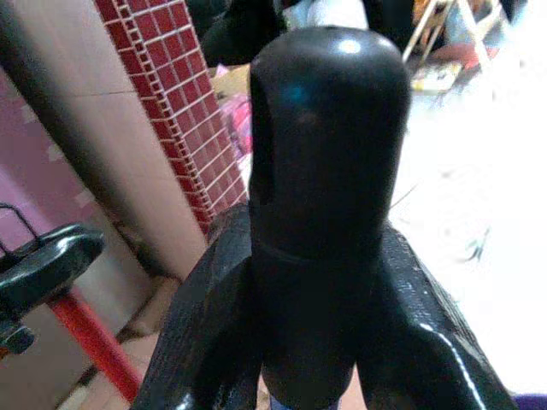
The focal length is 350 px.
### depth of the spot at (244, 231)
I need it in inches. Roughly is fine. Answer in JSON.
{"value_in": 3}

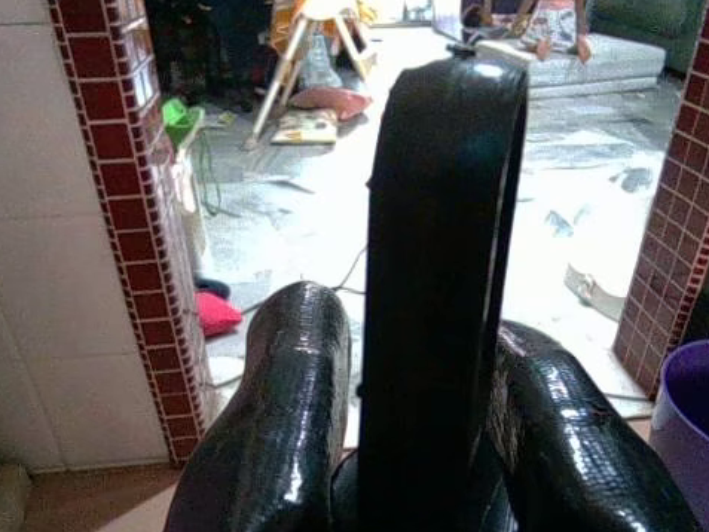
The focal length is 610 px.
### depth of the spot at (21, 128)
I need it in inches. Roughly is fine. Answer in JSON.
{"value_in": 31}

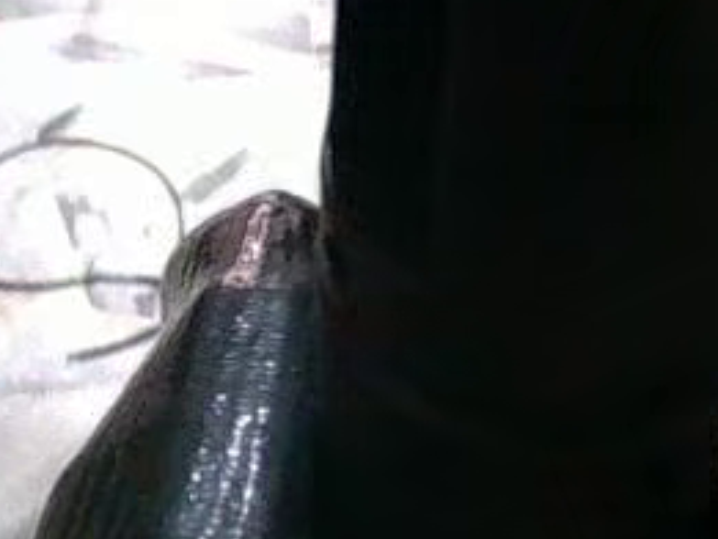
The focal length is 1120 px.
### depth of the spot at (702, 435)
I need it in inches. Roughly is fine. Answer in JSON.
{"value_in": 2}

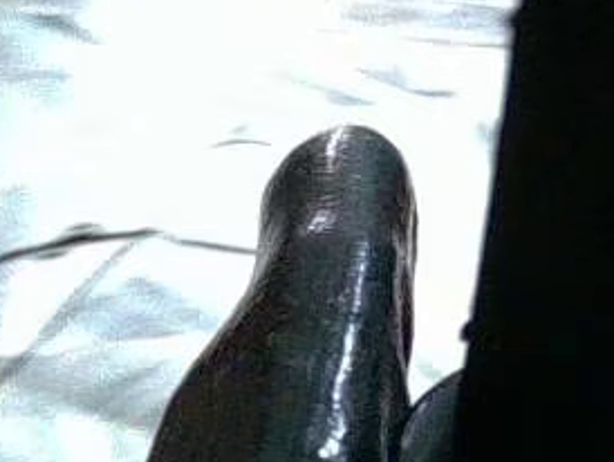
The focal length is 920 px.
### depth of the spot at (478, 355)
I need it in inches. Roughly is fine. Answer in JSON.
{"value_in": 3}

